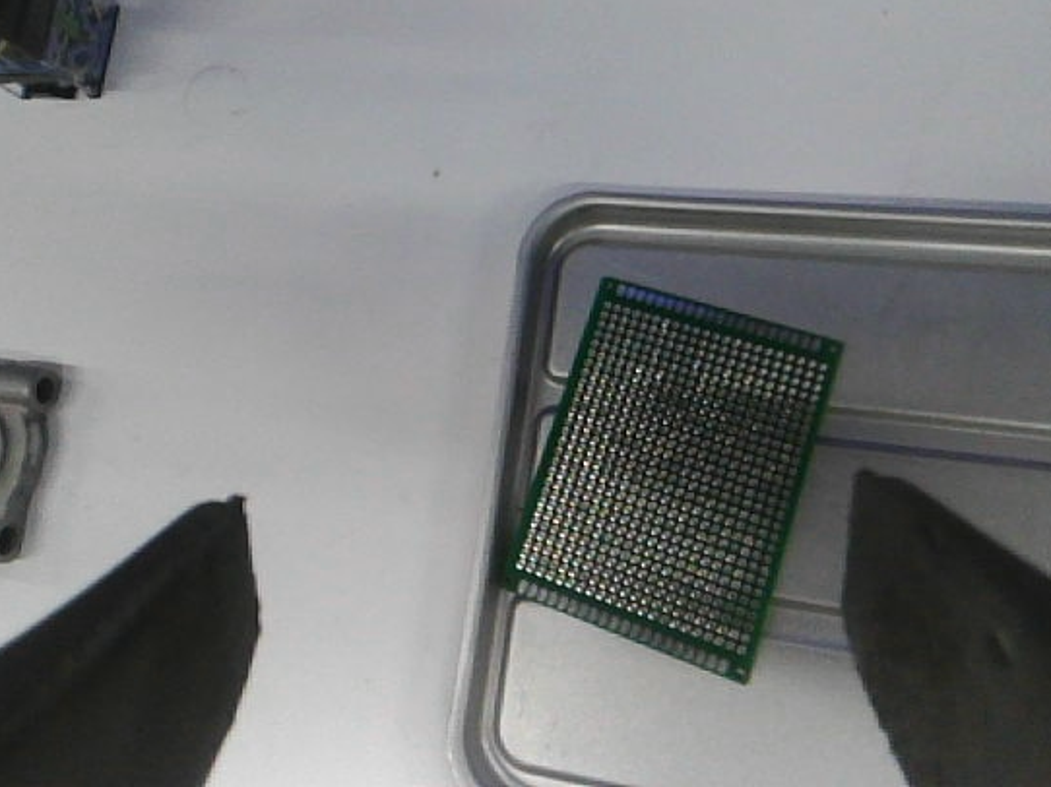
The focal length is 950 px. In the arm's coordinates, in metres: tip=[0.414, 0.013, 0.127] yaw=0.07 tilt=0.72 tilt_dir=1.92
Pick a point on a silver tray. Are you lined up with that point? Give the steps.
Silver tray: pixel (995, 384)
Where the gripper would land if lowered vertically: (660, 585)
Offset right in the picture: about 0.076 m
Offset up in the picture: about 0.040 m
Picture right, in the arm's axes = (cos(yaw), sin(yaw)) = (cos(0.07), sin(0.07)) = (0.998, 0.070)
Picture up, in the arm's axes = (-sin(yaw), cos(yaw)) = (-0.070, 0.998)
Move = offset right * picture right + offset up * picture up = 0.076 * (0.998, 0.070) + 0.040 * (-0.070, 0.998) = (0.073, 0.045) m
New position = tip + move = (0.414, 0.013) + (0.073, 0.045) = (0.487, 0.058) m
Length of the move = sqrt(0.073^2 + 0.045^2) = 0.086 m
Lined up (within 0.02 m)? 0.086 >= 0.02, so no
